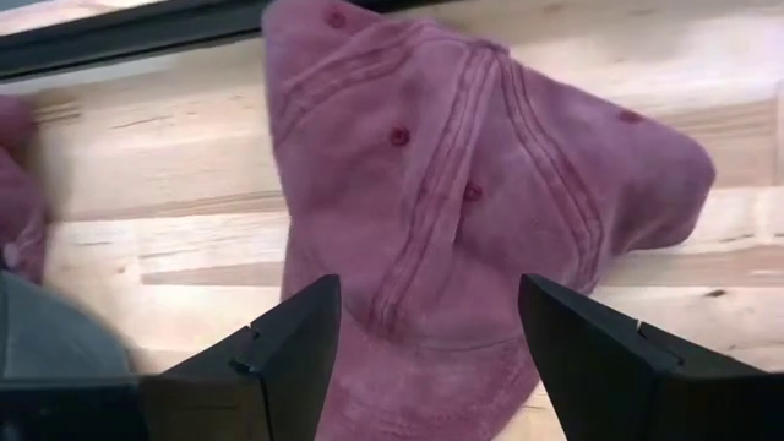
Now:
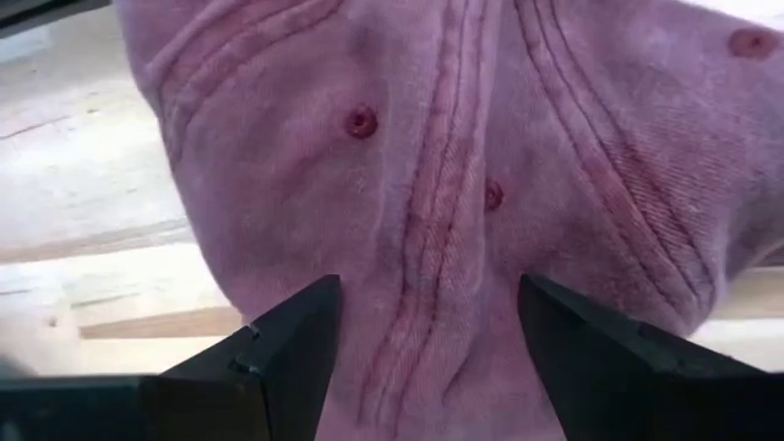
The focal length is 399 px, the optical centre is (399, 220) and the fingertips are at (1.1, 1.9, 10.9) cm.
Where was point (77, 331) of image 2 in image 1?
[139, 278]
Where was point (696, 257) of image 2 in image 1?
[599, 227]
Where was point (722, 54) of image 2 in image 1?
[614, 120]
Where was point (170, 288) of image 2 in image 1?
[223, 247]
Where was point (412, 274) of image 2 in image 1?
[416, 227]
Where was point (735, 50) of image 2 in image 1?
[621, 119]
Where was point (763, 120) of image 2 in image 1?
[635, 152]
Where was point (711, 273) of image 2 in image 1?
[602, 239]
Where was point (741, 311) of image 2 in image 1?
[619, 280]
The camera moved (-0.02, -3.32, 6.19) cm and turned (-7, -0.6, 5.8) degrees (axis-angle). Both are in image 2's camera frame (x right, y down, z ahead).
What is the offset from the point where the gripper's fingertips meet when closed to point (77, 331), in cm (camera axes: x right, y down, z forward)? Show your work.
Match in image 1: (139, 278)
Lens distortion: small
Without the rotation = (139, 278) rotated by (7, 0.6, -5.8) degrees = (153, 254)
Shift in y = 254 - 331 = -77 px
Pixels from centre = 254 - 220 = 34 px
Depth = (focal length × move down - pixels from centre × move ahead) / shift = (399 × (-3.32) - 34 × 6.19) / (-77) = (-1324.68 - 210.46) / (-77) = -1535.14 / (-77) = 19.9 cm
Right of the camera ≈ -16.3 cm
Down from the camera ≈ 5.6 cm
From the fingertips = (right, down, depth) - fingertips = (-16.3, 5.6, 19.9) - (1.1, 1.9, 10.9) = (-17.4, 3.7, 9.0) cm
Would the fingertips close on that exact spot? no
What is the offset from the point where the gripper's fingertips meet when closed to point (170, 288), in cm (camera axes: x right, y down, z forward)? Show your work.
Match in image 1: (223, 247)
Lens distortion: small
Without the rotation = (223, 247) rotated by (7, 0.6, -5.8) degrees = (230, 216)
Shift in y = 216 - 288 = -72 px
Pixels from centre = 216 - 220 = -4 px
Depth = (focal length × move down - pixels from centre × move ahead) / shift = (399 × (-3.32) - (-4) × 6.19) / (-72) = (-1324.68 - (-24.76)) / (-72) = -1299.92 / (-72) = 18.1 cm
Right of the camera = (x - centre x) × depth / focal length = (170 - 399) × 18.1 / 399 = -10.4 cm
Down from the camera = (y - centre y) × depth / focal length = (288 - 220) × 18.1 / 399 = 3.1 cm
From the fingertips = (right, down, depth) - fingertips = (-10.4, 3.1, 18.1) - (1.1, 1.9, 10.9) = (-11.5, 1.2, 7.2) cm
Would the fingertips close on that exact spot? no
